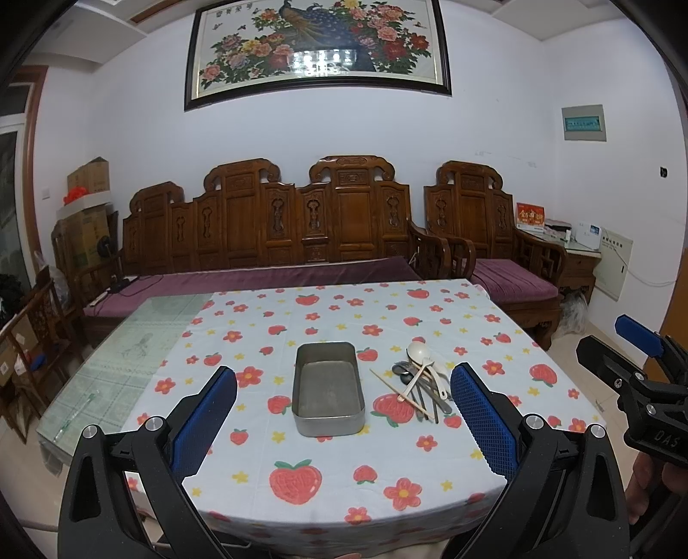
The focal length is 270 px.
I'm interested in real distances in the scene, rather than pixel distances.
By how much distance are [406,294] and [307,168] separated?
1.075 m

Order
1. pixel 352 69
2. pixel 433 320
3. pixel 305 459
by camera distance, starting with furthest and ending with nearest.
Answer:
pixel 352 69, pixel 433 320, pixel 305 459

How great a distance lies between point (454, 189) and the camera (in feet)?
5.027

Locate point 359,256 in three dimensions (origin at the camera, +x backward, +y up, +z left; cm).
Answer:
(-159.4, 21.6, -9.7)

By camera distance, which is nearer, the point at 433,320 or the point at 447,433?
the point at 447,433

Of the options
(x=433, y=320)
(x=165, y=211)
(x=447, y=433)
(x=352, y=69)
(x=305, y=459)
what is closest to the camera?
(x=305, y=459)

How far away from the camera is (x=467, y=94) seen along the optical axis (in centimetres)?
129.8

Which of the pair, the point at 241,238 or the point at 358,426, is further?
the point at 241,238

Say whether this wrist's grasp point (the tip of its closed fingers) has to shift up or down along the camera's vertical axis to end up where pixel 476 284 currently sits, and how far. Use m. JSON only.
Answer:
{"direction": "up", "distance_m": 0.070}

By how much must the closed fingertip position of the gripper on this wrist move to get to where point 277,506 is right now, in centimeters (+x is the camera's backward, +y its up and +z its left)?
(-14.8, -27.2, 9.5)

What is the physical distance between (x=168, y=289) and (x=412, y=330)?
134.3 centimetres

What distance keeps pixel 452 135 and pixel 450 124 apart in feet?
0.279

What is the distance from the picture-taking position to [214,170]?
143.7 centimetres

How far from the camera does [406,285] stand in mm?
973

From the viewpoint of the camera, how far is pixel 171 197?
1472mm

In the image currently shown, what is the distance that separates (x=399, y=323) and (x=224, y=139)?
1.567 meters

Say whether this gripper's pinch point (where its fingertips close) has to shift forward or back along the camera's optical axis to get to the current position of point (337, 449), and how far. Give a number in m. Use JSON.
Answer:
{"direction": "forward", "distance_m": 0.251}

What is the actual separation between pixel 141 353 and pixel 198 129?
151.8cm

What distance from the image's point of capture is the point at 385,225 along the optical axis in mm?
1569

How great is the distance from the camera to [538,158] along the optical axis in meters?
1.446

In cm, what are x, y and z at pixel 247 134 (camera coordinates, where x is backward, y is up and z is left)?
(-138.5, 100.3, 61.1)

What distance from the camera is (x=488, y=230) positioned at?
158.1 cm

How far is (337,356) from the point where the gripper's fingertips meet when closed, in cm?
46.4

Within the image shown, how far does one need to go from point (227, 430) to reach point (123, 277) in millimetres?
1852

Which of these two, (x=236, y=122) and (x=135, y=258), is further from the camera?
(x=135, y=258)

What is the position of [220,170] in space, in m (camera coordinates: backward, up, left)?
(-1.440, 0.782, 0.789)

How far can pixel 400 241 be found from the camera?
5.204 ft
